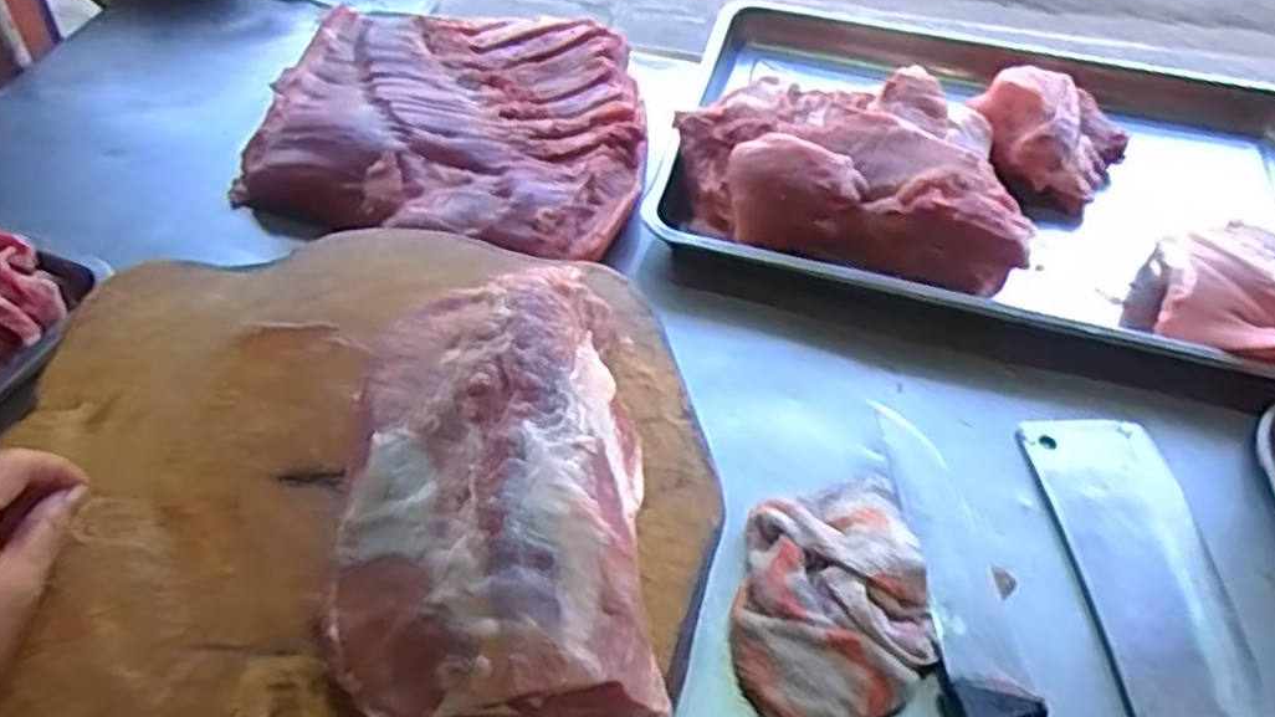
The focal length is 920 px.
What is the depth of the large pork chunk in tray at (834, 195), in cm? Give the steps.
Edges: (680, 149), (1033, 228)
Real span ~ 30.9 cm
Span in pixels = sqrt((1033 - 680)**2 + (228 - 149)**2) = 362 px
Depth = focal length * real span / span in pixels = 920 * 30.9 / 362 = 78.5 cm
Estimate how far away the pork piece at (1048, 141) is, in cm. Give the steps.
Edges: (991, 81), (1099, 190)
Real span ~ 13.9 cm
Span in pixels = sqrt((1099 - 991)**2 + (190 - 81)**2) = 153 px
Depth = focal length * real span / span in pixels = 920 * 13.9 / 153 = 83.6 cm
